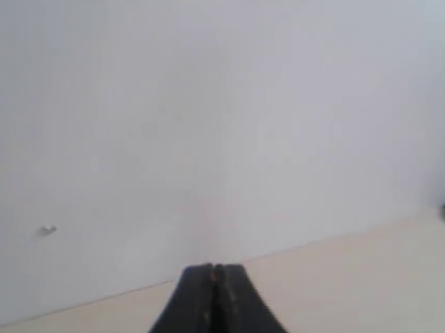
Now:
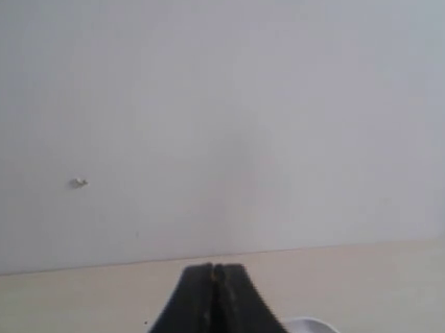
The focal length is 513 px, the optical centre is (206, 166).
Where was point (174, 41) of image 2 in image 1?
[124, 72]
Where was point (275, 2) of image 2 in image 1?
[223, 16]
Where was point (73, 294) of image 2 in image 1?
out of view
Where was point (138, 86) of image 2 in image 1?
[93, 123]
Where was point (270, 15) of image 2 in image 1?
[219, 29]
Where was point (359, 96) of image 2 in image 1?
[322, 94]
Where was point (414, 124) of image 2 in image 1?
[379, 112]
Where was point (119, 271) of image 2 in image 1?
[101, 307]
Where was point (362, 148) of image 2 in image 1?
[331, 144]
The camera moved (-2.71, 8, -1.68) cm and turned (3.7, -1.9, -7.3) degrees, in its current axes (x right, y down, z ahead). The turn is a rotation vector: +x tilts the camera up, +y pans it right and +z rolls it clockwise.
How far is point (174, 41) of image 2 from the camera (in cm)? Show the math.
Match in image 1: (124, 72)
Lens distortion: small
Without the rotation = (124, 72) rotated by (-3.7, 1.9, 7.3) degrees = (152, 98)
Disparity in y = 98 - 41 = 57 px
Pixels from centre = 98 - 166 = -68 px
Depth = (focal length * move down - pixels from centre * move ahead) / disparity = (513 * 8 - (-68) * (-1.68)) / 57 = (4104 - 114.24) / 57 = 3989.76 / 57 = 70.0 cm
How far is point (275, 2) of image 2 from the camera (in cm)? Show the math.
Match in image 1: (223, 16)
Lens distortion: small
Without the rotation = (223, 16) rotated by (-3.7, 1.9, 7.3) degrees = (256, 55)
Disparity in y = 55 - 2 = 53 px
Pixels from centre = 55 - 166 = -111 px
Depth = (focal length * move down - pixels from centre * move ahead) / disparity = (513 * 8 - (-111) * (-1.68)) / 53 = (4104 - 186.48) / 53 = 3917.52 / 53 = 73.9 cm
